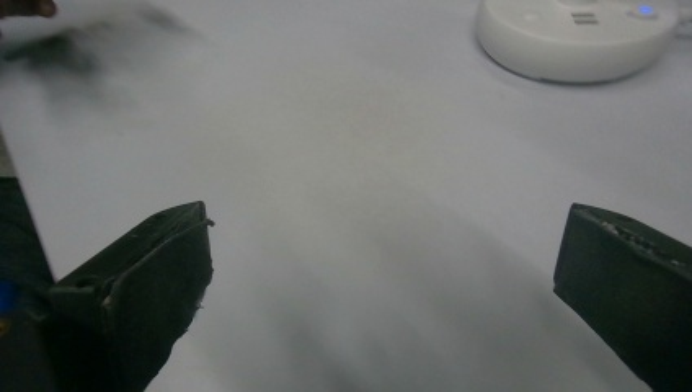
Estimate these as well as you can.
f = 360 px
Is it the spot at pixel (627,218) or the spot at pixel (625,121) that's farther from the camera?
The spot at pixel (625,121)
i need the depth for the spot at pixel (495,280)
About 150 millimetres
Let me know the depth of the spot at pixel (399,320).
About 143 millimetres
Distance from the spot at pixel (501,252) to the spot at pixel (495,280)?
About 15 millimetres
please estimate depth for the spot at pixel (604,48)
About 201 millimetres
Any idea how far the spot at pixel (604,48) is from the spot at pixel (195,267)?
About 241 millimetres
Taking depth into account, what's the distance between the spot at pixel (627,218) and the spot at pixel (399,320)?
About 90 millimetres
